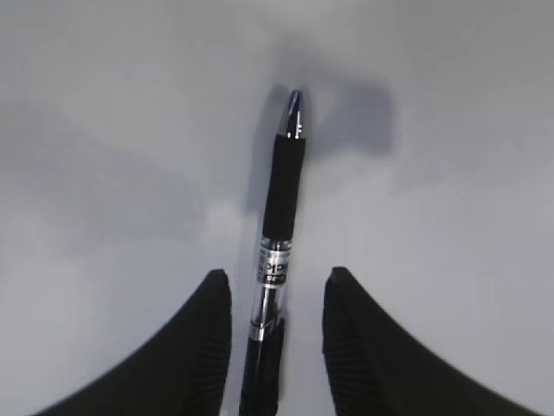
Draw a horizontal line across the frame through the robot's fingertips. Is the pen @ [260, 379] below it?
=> yes
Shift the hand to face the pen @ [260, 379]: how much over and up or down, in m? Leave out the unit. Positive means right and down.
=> [-0.005, 0.066]
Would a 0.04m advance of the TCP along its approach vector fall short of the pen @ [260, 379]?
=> no
